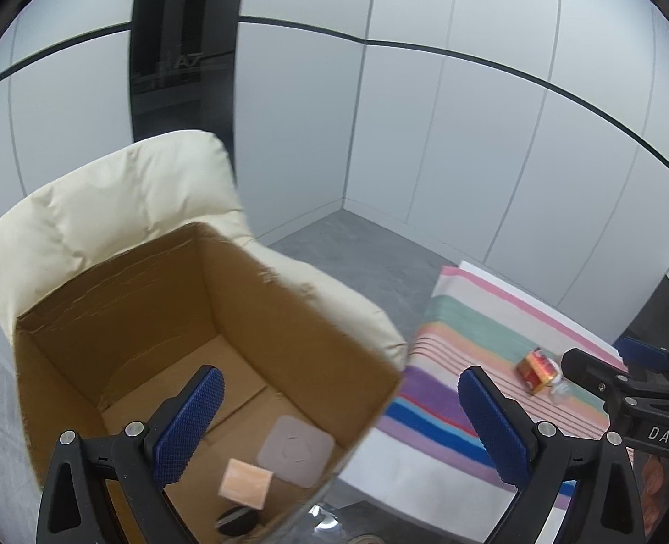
**Question:** Need depth of the open brown cardboard box at (296, 318) from the camera.
**Answer:** That's 25.2 cm.

**Question:** how far is it pixel (378, 254) to the open brown cardboard box at (296, 318)
**Answer:** Best guess: 119.0 cm.

**Question:** Need depth of pixel (334, 349) from the camera.
**Answer:** I'd say 23.0 cm.

**Question:** what is distance between pixel (334, 349) and pixel (554, 122)
**Answer:** I'd say 125.5 cm.

**Question:** I need to know: is pixel (412, 430) over 20 cm from the camera? Write 1 for yes and 0 for no.
**Answer:** 1

